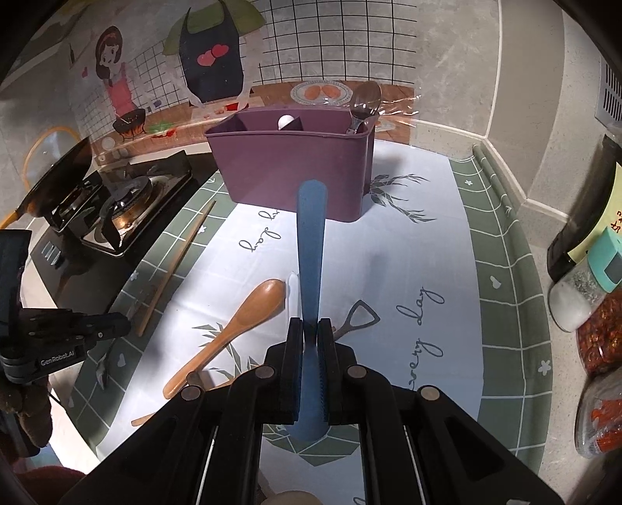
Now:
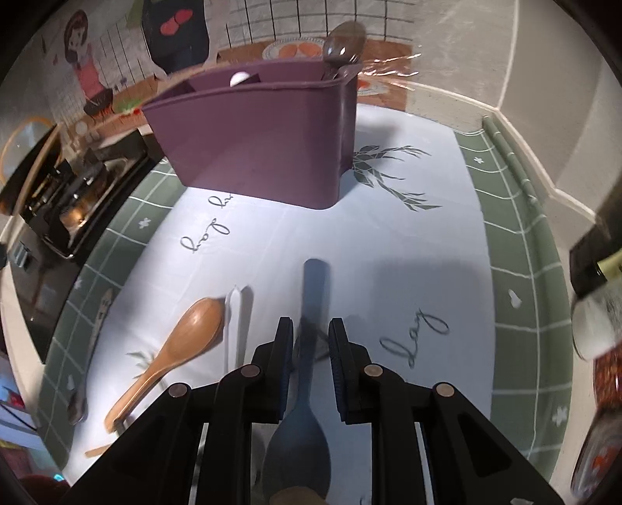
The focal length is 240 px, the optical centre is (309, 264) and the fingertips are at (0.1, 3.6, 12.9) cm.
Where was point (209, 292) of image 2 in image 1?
[271, 277]
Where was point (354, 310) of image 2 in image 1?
[376, 288]
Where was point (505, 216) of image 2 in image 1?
[488, 224]
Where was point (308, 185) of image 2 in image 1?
[339, 205]
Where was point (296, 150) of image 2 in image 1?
[334, 179]
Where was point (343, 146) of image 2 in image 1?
[365, 178]
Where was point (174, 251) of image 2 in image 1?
[234, 250]
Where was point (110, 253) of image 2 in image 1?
[168, 252]
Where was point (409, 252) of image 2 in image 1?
[414, 251]
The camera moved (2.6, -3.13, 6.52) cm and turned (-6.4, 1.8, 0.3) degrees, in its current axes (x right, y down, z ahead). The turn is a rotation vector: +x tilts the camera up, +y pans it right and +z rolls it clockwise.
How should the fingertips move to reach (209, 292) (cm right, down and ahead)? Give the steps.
Same point in image 1: (271, 277)
Lens distortion: too large to triangulate
Depth by eye ~ 16.0 cm
Right of the camera ~ -7.2 cm
Down from the camera ~ 2.0 cm
Offset = (right, down, depth) - fingertips = (-7.2, 2.0, 16.0) - (0.1, 3.6, 12.9) = (-7.3, -1.6, 3.1) cm
Is that point where the fingertips would close? no
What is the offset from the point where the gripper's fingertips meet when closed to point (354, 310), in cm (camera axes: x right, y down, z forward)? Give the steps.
Same point in image 1: (376, 288)
Lens distortion: small
Without the rotation = (376, 288) rotated by (6.4, -1.8, -0.3) degrees = (368, 261)
Disparity in y = 261 - 310 = -49 px
Pixels from centre = 261 - 264 = -3 px
Depth = (focal length * move down - pixels from centre * move ahead) / disparity = (240 * (-3.13) - (-3) * 6.52) / (-49) = (-751.2 - (-19.56)) / (-49) = -731.64 / (-49) = 14.9 cm
Right of the camera = (x - centre x) * depth / focal length = (354 - 309) * 14.9 / 240 = 2.8 cm
Down from the camera = (y - centre y) * depth / focal length = (310 - 264) * 14.9 / 240 = 2.9 cm
Offset = (right, down, depth) - fingertips = (2.8, 2.9, 14.9) - (0.1, 3.6, 12.9) = (2.7, -0.7, 2.0) cm
Is that point where the fingertips would close? no
